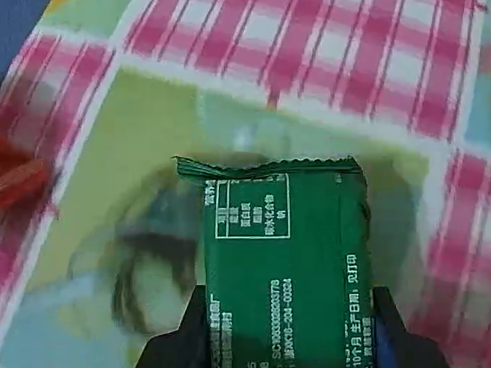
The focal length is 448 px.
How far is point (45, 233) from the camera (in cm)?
13.5
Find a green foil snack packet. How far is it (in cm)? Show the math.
Position in the image: (290, 268)
Endpoints: (207, 310), (371, 289)
Span in pixels = √((371 - 207)² + (310 - 289)²) = 165 px
Real span ≈ 3.9 cm
Distance from the camera = focal length · real span / span in pixels = 448 · 3.9 / 165 = 10.6 cm
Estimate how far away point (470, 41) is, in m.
0.15
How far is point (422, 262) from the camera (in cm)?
13.3
